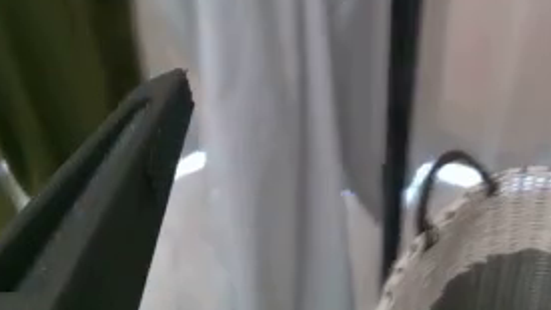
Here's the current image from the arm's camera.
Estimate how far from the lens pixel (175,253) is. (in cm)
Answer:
134.9 centimetres.
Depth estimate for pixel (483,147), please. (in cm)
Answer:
146.7 centimetres.
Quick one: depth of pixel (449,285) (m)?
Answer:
0.869 metres.
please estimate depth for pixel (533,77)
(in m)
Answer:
1.339 metres.
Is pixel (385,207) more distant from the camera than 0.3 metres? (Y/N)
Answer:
Y.
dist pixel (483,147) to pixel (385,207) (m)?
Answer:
0.785 metres.
